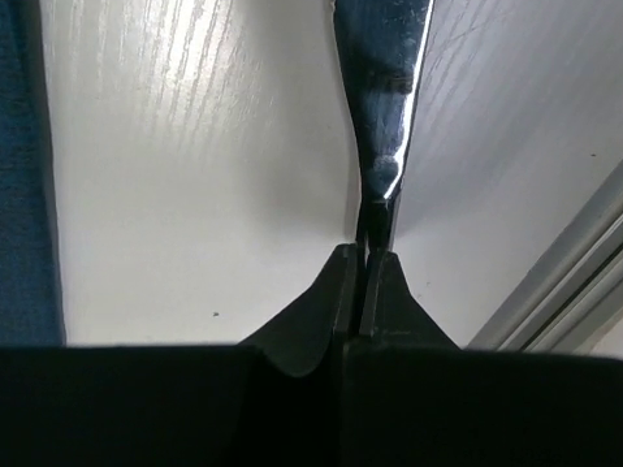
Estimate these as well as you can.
From the wrist camera view, how far is the knife at <388, 43> from the fingertips?
6.5 cm
